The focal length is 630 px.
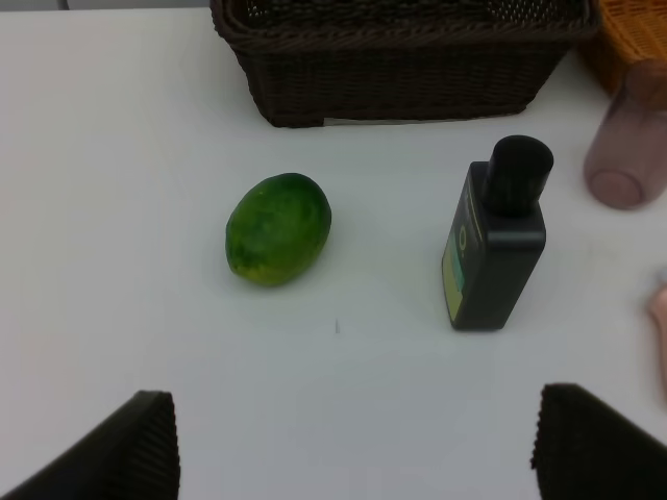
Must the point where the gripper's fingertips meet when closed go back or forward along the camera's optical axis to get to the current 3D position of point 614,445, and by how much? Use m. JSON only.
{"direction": "back", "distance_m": 0.030}

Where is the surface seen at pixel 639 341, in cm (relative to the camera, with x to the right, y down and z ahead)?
(20.7, 6.0, 43.9)

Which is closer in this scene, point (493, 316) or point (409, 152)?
point (493, 316)

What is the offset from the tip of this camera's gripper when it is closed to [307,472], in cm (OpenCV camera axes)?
(-2.1, 9.7, 24.6)

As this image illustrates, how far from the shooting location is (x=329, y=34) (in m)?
0.436

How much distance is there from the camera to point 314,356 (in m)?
0.413

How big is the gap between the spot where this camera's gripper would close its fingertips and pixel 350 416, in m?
0.277

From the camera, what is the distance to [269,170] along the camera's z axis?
0.506 m

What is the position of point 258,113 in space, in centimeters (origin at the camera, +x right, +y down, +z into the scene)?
(-6.8, -12.0, 54.2)

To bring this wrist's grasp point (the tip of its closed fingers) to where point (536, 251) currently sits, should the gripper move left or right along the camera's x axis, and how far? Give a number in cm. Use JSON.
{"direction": "right", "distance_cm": 10.5}

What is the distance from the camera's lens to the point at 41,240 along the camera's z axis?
0.452 meters

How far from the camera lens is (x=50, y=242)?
1.481 feet

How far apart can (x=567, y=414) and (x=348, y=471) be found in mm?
286

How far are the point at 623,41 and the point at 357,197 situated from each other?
0.880ft

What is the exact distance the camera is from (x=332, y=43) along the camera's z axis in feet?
1.422

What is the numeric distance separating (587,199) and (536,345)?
0.147 meters

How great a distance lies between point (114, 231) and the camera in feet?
1.512

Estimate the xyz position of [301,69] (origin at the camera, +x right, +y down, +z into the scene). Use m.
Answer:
(-0.027, -0.135, 0.465)

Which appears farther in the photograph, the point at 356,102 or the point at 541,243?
the point at 356,102

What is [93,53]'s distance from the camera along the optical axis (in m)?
0.571

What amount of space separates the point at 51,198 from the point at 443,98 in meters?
0.314

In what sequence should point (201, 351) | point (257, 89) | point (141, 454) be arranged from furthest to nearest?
point (257, 89), point (201, 351), point (141, 454)

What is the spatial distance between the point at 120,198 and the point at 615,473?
17.48 inches

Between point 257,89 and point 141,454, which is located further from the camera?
point 257,89

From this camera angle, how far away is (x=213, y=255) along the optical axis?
45.5 cm

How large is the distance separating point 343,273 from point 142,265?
142mm

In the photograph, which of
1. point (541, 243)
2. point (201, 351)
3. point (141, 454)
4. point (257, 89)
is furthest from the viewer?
point (257, 89)
